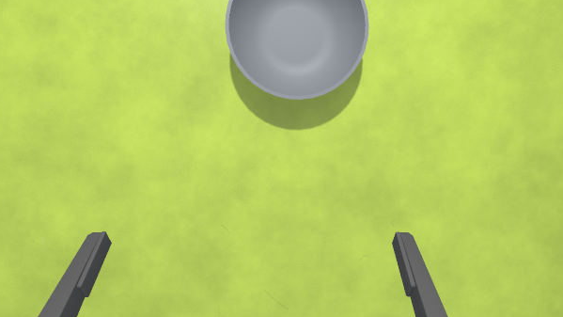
What depth would a depth sensor at the camera report for the bowl at (297, 38)?
Answer: 32.5 cm
What depth would a depth sensor at the camera report for the spot at pixel (285, 313)?
Answer: 35.2 cm
What depth would a depth sensor at the camera report for the spot at pixel (552, 80)?
Answer: 33.9 cm
What depth would a depth sensor at the camera report for the spot at pixel (513, 112)?
Answer: 34.1 cm
